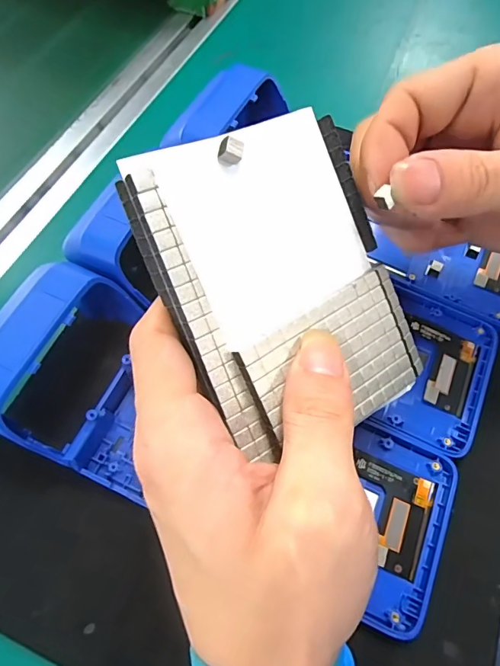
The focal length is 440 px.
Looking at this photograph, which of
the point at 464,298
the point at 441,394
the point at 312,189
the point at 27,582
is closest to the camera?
the point at 312,189

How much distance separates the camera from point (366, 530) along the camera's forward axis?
0.398 feet

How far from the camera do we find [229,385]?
5.96 inches

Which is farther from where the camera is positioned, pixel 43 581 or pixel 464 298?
pixel 464 298

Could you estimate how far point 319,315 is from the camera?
0.16 meters

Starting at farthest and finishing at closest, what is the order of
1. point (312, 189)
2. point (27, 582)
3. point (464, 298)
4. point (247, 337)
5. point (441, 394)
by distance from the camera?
point (464, 298)
point (441, 394)
point (27, 582)
point (312, 189)
point (247, 337)

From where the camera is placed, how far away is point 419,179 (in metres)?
0.15

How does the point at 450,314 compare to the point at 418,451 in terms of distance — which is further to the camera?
the point at 450,314

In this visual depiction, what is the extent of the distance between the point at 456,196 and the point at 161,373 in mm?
118

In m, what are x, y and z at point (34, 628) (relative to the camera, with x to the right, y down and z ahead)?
(-0.091, 0.124, 0.184)

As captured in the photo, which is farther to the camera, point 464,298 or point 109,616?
point 464,298

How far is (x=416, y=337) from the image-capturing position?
9.31 inches

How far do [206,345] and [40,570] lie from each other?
0.14 m

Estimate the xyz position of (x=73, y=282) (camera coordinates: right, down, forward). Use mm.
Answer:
(-81, -23, 200)

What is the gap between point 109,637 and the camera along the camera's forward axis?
0.18 meters

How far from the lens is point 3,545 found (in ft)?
0.65

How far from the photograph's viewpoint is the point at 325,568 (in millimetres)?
116

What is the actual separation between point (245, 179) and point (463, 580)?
195mm

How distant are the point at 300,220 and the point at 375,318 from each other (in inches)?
1.89

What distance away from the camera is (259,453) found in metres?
0.16

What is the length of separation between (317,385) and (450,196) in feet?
0.27

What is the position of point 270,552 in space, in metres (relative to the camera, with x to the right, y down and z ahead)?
(0.005, 0.059, 0.117)

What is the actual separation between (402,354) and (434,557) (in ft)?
0.31
